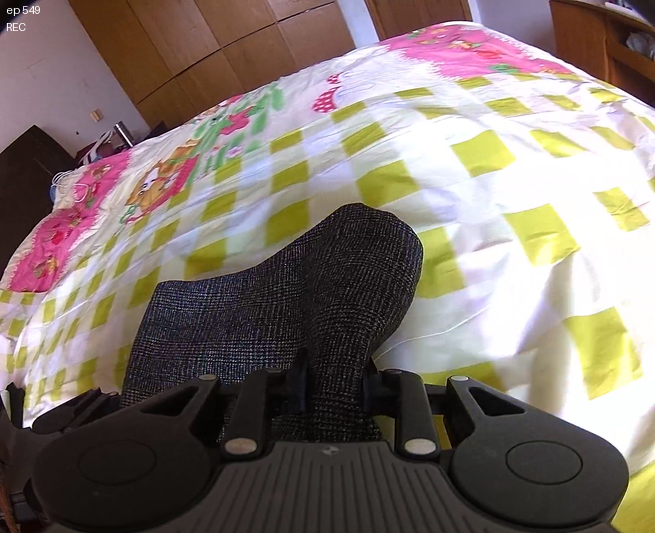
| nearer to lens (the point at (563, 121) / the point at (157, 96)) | the point at (563, 121) |
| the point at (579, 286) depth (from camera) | 0.167 m |
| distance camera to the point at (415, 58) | 0.547 m |
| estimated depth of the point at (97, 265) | 0.517 m |
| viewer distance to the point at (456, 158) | 0.276 m |
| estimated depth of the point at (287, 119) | 0.524 m |
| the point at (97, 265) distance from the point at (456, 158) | 0.678 m |
